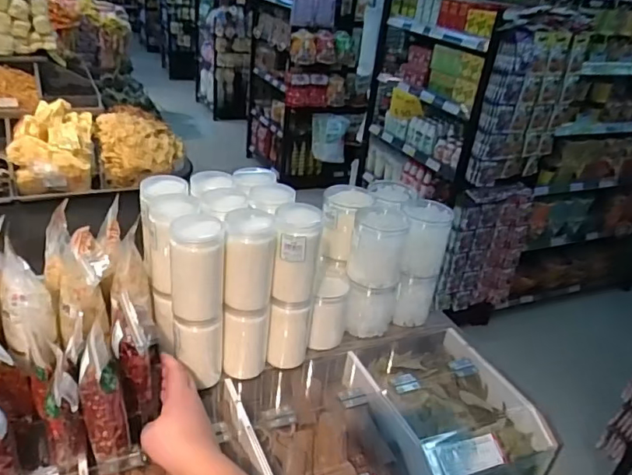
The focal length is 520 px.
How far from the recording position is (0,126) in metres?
2.388

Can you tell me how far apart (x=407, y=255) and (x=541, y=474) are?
361 millimetres

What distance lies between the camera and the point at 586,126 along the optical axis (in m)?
2.392

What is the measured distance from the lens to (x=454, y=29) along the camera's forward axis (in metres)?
2.200

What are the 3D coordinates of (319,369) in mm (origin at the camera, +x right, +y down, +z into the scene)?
(5, 213, 837)

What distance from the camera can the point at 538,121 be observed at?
215.3 cm

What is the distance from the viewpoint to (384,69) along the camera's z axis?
2.688 meters

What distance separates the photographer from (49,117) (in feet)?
7.307

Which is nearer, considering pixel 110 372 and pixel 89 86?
pixel 110 372

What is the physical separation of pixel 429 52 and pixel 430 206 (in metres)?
1.735

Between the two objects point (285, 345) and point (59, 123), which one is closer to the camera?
point (285, 345)

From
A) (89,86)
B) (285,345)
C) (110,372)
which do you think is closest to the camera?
(110,372)

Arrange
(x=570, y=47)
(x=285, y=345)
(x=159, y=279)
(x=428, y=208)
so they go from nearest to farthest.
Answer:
(x=159, y=279) → (x=285, y=345) → (x=428, y=208) → (x=570, y=47)

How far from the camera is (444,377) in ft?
2.690

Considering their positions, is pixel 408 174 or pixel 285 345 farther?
pixel 408 174

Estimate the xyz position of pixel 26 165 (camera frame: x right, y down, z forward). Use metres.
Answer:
(-1.200, -0.297, 2.136)

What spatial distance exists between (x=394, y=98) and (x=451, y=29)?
47.8 centimetres

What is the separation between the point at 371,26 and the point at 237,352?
2.368 m

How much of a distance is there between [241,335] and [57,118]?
6.316 ft

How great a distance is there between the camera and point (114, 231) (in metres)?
0.701

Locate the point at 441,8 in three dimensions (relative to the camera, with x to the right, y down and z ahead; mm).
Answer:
(528, -963, 2259)

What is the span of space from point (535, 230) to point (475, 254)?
0.466m

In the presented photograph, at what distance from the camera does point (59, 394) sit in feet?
1.733
